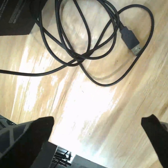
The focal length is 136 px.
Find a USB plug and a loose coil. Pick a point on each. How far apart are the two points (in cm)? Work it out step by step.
USB plug: pixel (131, 40), depth ≈ 17.1 cm
Loose coil: pixel (90, 32), depth ≈ 17.6 cm
Gap in the image plane ≈ 5.3 cm
Depth gap = 17.6 - 17.1 = 0.5 cm
Straight-line distance = √(gap in the image plane² + depth gap²) = √(5.3² + 0.5²) = 5.3 cm
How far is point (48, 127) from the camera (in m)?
0.10
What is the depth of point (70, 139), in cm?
23.2
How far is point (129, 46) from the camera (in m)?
0.17
